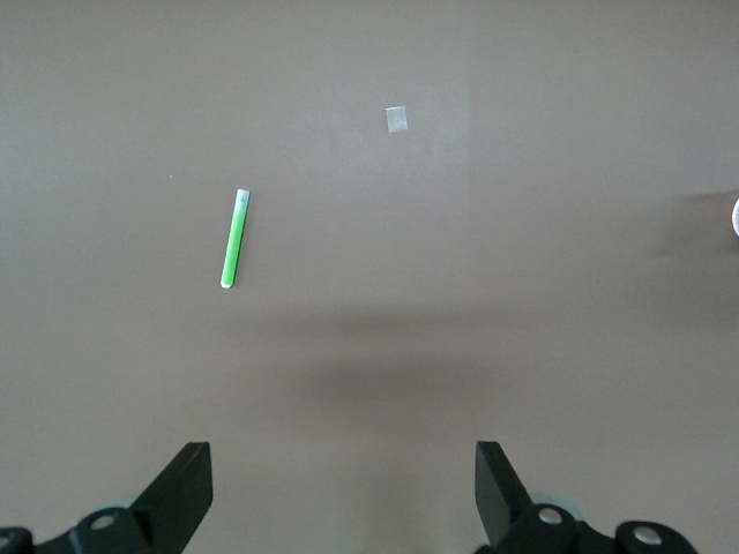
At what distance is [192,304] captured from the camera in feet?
1.99

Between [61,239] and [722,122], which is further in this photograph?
[61,239]

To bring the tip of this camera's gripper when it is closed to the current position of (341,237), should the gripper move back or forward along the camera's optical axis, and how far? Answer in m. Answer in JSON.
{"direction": "forward", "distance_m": 0.421}

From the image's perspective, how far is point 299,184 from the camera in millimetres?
577

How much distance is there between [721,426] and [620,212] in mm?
331

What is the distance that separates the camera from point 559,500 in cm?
63.3

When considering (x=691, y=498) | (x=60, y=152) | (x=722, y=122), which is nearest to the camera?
(x=722, y=122)

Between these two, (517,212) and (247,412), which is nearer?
(517,212)

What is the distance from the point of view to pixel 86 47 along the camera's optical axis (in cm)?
55.9

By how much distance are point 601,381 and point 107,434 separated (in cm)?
70.1

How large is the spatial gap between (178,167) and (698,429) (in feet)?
2.57

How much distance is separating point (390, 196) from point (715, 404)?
0.52 m

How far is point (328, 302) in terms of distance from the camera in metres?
0.60

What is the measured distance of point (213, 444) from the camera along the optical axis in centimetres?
64.0

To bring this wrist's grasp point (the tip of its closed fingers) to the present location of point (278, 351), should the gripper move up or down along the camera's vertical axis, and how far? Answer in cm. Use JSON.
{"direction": "down", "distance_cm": 3.3}

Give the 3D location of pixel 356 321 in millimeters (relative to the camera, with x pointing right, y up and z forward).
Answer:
(-23, -53, 603)

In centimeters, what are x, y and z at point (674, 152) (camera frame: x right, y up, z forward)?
(37.6, 16.1, 55.3)

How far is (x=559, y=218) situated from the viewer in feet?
1.87

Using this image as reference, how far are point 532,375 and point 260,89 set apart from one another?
0.52 meters

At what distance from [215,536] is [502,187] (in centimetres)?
64.9

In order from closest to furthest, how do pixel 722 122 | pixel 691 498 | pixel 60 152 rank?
pixel 722 122 → pixel 60 152 → pixel 691 498

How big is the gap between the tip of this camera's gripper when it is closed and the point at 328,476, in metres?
0.53

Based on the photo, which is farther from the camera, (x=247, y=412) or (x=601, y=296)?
(x=247, y=412)

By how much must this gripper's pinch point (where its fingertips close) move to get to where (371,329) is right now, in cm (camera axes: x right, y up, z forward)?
(0.8, -0.2, 43.9)

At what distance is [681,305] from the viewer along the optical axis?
58.3cm

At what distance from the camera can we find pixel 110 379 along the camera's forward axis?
63.0cm

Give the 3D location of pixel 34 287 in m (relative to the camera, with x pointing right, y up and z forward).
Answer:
(-0.469, -0.008, 0.613)
